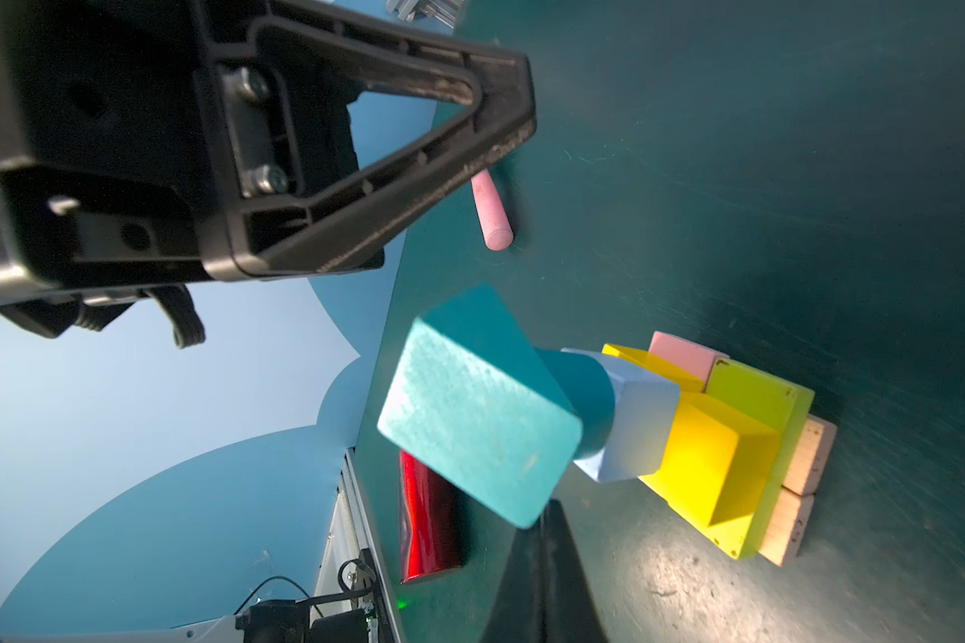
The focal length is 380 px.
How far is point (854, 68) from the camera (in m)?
0.151
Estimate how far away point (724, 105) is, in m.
0.195
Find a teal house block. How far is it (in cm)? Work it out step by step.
Location: (478, 410)
Edge pixels: (406, 340), (573, 456)
Apparent size = sqrt((573 - 406)^2 + (456 - 340)^2) = 203 px
True size ≈ 4.2 cm
Depth = focal length * true size / apparent size = 380 * 4.2 / 203 = 7.9 cm
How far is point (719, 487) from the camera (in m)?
0.110
